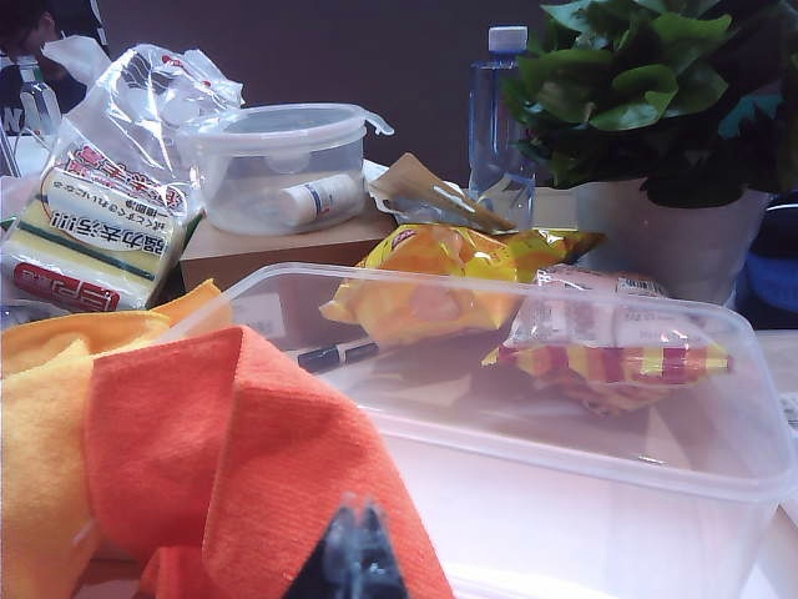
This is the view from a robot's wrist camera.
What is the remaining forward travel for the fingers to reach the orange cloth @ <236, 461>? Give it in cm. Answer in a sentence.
In the gripper's forward direction, the gap from the tips to the orange cloth @ <236, 461> measures 6.0 cm.
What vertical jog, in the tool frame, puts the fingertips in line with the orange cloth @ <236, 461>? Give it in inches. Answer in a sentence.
The up/down move of the end effector in its own frame that lines it up with the orange cloth @ <236, 461> is 2.1 in down.
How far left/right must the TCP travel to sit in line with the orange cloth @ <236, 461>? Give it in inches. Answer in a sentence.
The lateral shift required before the jaws line up with the orange cloth @ <236, 461> is 1.8 in to the left.
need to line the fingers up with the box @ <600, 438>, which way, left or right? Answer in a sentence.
To line up with the box @ <600, 438>, the gripper must shift right.
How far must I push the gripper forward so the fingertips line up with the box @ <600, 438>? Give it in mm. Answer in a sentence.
Ignoring sideways offset, the box @ <600, 438> is ahead of the fingertips along the gripper's axis by 196 mm.
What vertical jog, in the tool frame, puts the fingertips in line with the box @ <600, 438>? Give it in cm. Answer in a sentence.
For the arm to point straight at the box @ <600, 438>, its up/down shift in the gripper's frame is 17.7 cm down.
